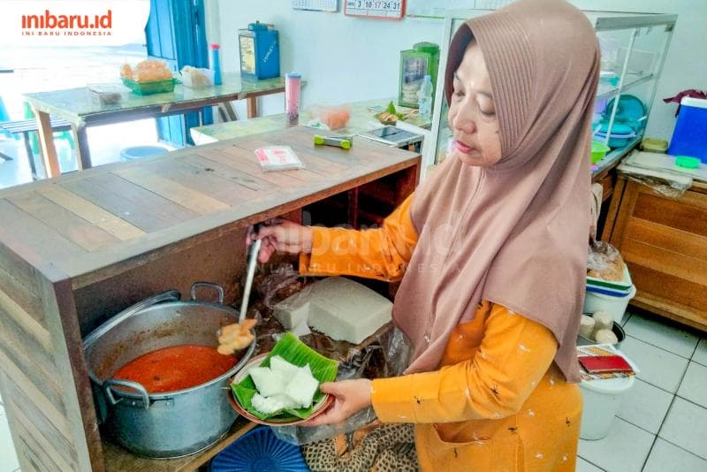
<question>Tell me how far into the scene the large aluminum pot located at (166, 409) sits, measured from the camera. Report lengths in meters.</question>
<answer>1.104 meters</answer>
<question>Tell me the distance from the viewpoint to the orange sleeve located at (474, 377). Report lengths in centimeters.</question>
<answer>115.2 centimeters</answer>
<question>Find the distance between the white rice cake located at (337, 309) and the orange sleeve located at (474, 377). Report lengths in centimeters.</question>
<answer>39.6 centimeters</answer>
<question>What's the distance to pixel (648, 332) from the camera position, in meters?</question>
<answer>2.550 meters</answer>
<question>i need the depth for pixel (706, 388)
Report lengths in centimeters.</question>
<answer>225.2 centimeters</answer>
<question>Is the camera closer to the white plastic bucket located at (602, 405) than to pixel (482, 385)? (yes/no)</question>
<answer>no</answer>
